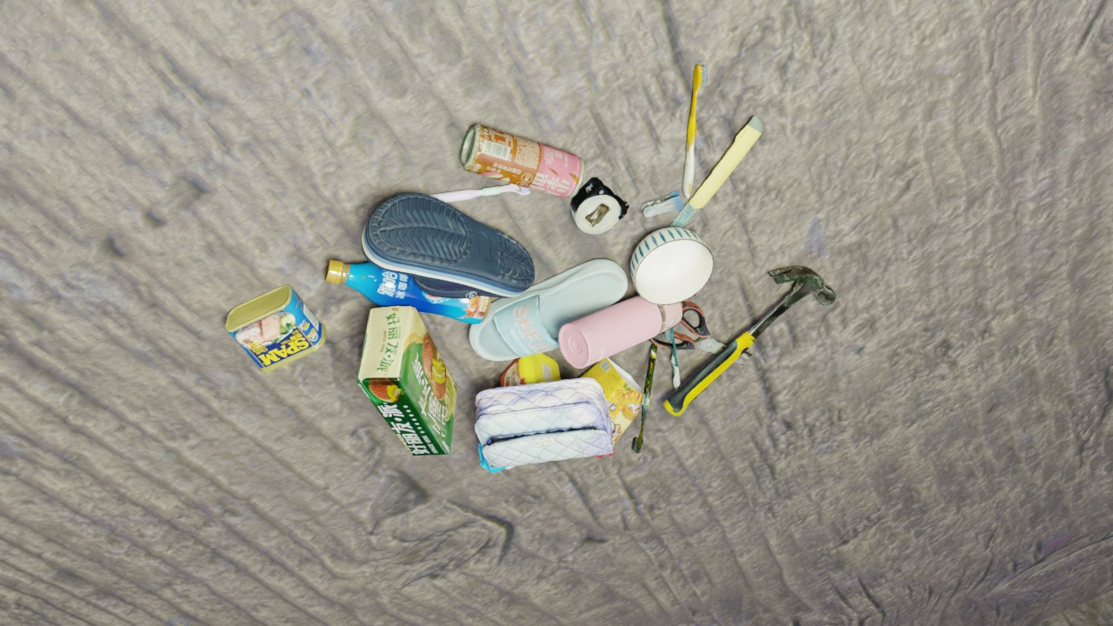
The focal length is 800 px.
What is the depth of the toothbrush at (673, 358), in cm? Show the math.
Edges: (668, 328), (678, 387)
Actual span across the line of sight ≈ 9.7 cm
Span in pixels = √((678 − 668)² + (387 − 328)²) = 60 px
Distance = focal length × actual span / span in pixels = 800 × 9.7 / 60 = 129.3 cm
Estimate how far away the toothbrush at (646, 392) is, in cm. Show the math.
Edges: (655, 345), (636, 452)
Actual span across the line of sight ≈ 16.9 cm
Span in pixels = √((655 − 636)² + (452 − 345)²) = 109 px
Distance = focal length × actual span / span in pixels = 800 × 16.9 / 109 = 124.0 cm
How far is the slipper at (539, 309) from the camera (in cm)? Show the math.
Edges: (472, 348), (628, 280)
Actual span across the line of sight ≈ 24.5 cm
Span in pixels = √((628 − 472)² + (348 − 280)²) = 170 px
Distance = focal length × actual span / span in pixels = 800 × 24.5 / 170 = 115.3 cm
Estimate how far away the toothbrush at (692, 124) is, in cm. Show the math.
Edges: (702, 64), (684, 201)
Actual span across the line of sight ≈ 18.1 cm
Span in pixels = √((702 − 684)² + (201 − 64)²) = 138 px
Distance = focal length × actual span / span in pixels = 800 × 18.1 / 138 = 104.9 cm
